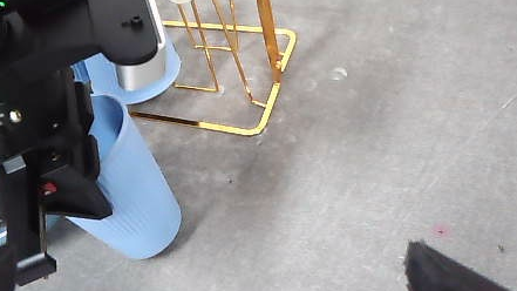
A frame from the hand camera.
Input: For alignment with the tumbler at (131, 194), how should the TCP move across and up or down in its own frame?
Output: 0.047 m left, 0.081 m down
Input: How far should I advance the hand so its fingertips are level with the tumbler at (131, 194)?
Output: 0.189 m
